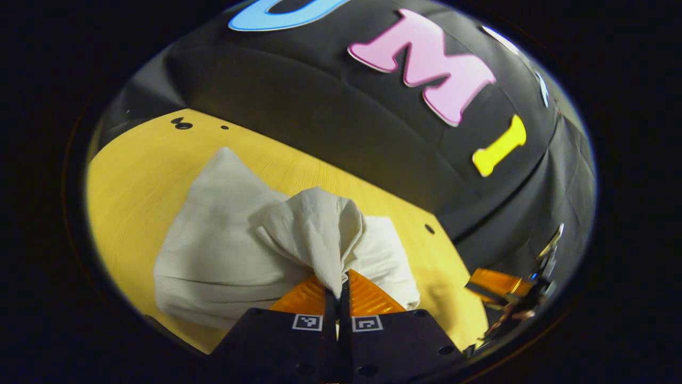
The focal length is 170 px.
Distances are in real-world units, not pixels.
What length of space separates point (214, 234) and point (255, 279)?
0.06 meters

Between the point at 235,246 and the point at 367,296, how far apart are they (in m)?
0.12

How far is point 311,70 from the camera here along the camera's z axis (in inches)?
8.34

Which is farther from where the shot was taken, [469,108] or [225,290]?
[469,108]

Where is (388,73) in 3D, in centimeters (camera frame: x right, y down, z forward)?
(8.1, -23.4, 21.0)

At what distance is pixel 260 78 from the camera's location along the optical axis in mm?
216

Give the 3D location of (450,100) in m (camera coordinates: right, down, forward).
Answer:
(0.220, -0.215, 0.236)

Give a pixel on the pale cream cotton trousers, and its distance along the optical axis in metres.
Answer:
[223,240], 0.121 metres

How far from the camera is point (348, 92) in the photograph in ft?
0.84

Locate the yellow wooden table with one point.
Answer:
(133, 176)

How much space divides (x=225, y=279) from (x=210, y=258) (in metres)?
0.02

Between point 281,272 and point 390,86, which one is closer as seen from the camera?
point 281,272

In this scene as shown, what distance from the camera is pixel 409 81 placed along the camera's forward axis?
0.22 metres

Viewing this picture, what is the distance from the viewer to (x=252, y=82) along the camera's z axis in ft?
0.73

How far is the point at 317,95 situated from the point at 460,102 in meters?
0.29

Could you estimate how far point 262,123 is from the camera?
0.33 m

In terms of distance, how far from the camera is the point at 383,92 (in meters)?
0.25

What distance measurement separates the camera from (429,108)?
0.868 feet

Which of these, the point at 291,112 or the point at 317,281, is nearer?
the point at 317,281
